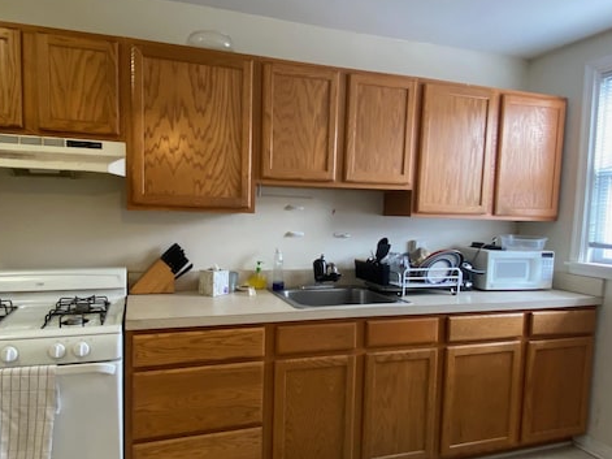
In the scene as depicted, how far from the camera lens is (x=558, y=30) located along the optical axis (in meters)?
2.75

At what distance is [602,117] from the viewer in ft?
9.16

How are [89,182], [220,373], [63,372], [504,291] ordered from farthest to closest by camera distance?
[504,291], [89,182], [220,373], [63,372]

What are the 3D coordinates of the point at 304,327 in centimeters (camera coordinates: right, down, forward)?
(-1, 46, 201)

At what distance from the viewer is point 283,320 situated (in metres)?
1.97

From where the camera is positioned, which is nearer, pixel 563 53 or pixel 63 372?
pixel 63 372

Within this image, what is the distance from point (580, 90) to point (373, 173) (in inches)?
58.7

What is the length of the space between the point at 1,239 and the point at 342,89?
6.37 feet

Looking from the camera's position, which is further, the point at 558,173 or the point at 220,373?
the point at 558,173

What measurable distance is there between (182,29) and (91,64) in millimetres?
645

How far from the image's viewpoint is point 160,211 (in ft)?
7.55

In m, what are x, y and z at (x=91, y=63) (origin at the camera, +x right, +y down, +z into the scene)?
(-0.97, -0.75, 1.91)

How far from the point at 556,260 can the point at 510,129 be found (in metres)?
0.93

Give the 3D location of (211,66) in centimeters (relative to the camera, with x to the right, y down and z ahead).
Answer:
(-47, -79, 212)

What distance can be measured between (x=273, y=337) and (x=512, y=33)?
234 centimetres

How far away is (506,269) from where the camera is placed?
2740mm

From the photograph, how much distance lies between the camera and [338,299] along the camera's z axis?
267 centimetres

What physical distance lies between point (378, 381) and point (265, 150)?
4.31 ft

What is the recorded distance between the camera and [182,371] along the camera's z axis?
1.79 metres

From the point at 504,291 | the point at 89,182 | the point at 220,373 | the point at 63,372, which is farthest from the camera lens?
the point at 504,291

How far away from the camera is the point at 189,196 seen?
6.92 ft

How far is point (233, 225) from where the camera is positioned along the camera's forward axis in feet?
8.23

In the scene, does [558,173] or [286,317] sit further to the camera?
[558,173]
